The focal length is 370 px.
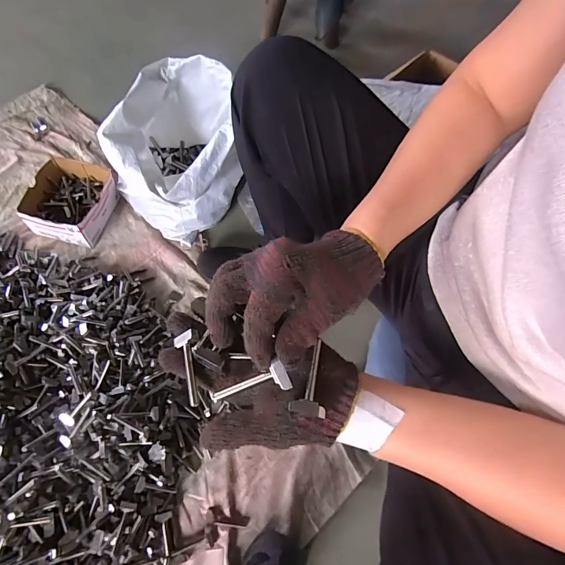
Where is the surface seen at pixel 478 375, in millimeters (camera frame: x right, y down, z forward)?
(162, 77, 332)

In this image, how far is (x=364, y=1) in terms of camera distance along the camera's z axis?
1.194 meters

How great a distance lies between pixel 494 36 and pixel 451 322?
9.42 inches

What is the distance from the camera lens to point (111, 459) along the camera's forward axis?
1.714 feet

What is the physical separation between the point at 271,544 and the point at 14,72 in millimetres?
1308

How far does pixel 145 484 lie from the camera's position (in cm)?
52.5

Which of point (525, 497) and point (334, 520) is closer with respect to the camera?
point (525, 497)

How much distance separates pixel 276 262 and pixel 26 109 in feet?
3.048

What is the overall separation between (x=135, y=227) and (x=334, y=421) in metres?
0.607

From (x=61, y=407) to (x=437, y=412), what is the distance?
1.737 ft

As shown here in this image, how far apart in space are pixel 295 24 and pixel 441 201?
3.707 ft

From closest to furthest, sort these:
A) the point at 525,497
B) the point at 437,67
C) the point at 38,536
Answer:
the point at 525,497
the point at 38,536
the point at 437,67

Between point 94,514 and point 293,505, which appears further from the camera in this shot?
point 293,505

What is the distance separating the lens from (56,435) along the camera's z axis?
1.737 feet

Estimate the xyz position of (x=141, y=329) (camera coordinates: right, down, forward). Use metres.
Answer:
(-0.253, 0.082, 0.627)

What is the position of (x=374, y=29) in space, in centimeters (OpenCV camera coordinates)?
(27.4, -77.7, 111.8)

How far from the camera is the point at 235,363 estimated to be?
0.308 m

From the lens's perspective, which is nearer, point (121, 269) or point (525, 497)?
point (525, 497)

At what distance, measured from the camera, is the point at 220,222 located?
0.774 meters

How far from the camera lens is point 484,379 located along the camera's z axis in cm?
33.0

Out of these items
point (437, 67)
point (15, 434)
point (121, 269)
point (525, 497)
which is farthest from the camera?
point (437, 67)

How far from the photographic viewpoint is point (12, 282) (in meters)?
0.616

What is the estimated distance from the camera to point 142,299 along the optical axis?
667 millimetres
